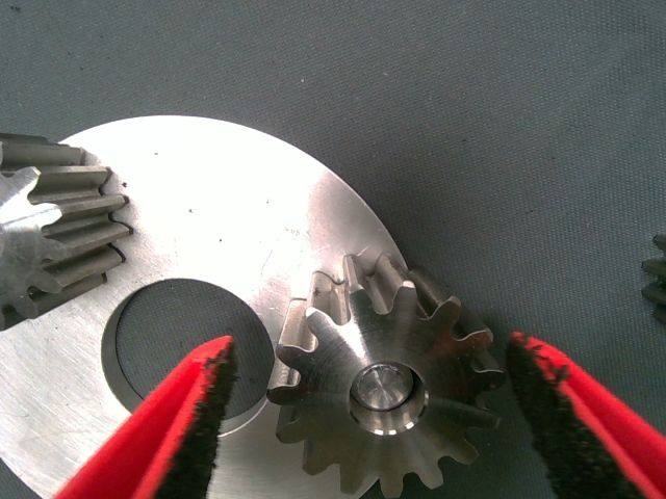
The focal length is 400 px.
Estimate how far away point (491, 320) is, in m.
0.122
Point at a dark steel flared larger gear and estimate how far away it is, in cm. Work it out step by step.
Location: (385, 369)
Edges: (284, 328), (466, 427)
Apparent size = √((466 - 284)² + (427 - 328)²) = 207 px
True size ≈ 4.5 cm
Depth = focal length · true size / apparent size = 400 · 4.5 / 207 = 8.7 cm
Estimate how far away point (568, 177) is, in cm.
11.5
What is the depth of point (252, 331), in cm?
11.9
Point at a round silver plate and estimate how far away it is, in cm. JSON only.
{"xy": [232, 210], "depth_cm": 10.8}
